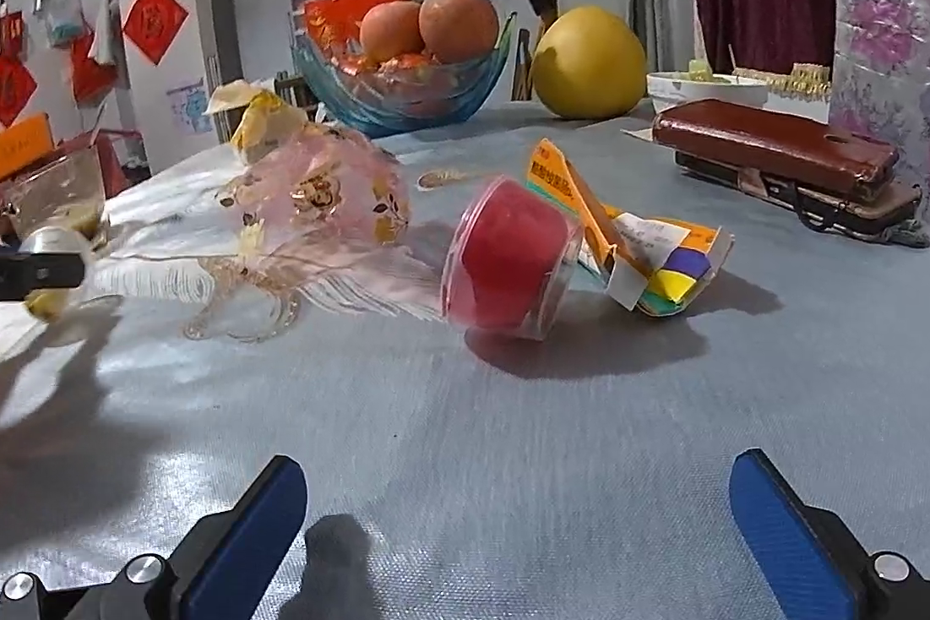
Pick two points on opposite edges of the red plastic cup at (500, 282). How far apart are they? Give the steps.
Real span ≈ 4.8 cm
Edge pixels: (479, 333), (538, 194)
Apparent span = sqrt((538 - 479)^2 + (333 - 194)^2) = 151 px
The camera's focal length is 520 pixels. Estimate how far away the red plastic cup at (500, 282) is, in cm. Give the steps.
Depth = focal length * real span / apparent span = 520 * 4.8 / 151 = 16.5 cm
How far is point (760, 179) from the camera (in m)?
0.28
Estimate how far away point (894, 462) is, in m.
0.11
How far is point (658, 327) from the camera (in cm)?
17.4
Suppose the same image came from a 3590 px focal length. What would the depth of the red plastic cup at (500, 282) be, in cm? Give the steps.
Depth = focal length * real span / apparent span = 3590 * 4.8 / 151 = 114.1 cm
